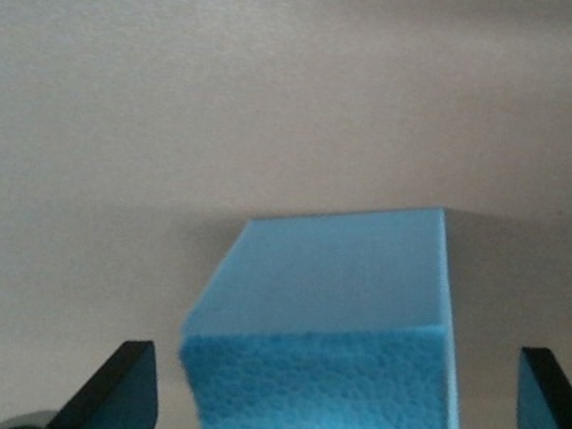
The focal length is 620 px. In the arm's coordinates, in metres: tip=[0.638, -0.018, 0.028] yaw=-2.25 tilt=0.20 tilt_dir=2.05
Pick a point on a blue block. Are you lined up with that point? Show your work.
Blue block: pixel (316, 348)
Going straight down, the gripper lands at: (338, 382)
Error right in the picture ≈ 0.001 m
Error up in the picture ≈ 0.033 m
Picture right, in the arm's axes = (cos(yaw), sin(yaw)) = (cos(-2.25), sin(-2.25)) = (-0.628, -0.778)
Picture up, in the arm's axes = (-sin(yaw), cos(yaw)) = (0.778, -0.628)
Move = error right × picture right + error up × picture up = 0.001 × (-0.628, -0.778) + 0.033 × (0.778, -0.628) = (0.025, -0.022) m
Goal = tip + move = (0.638, -0.018) + (0.025, -0.022) = (0.663, -0.040) m
Length of the move = √(0.025² + (-0.022)²) = 0.033 m
Lined up (within 0.02 m)? 0.033 ≥ 0.02, so no
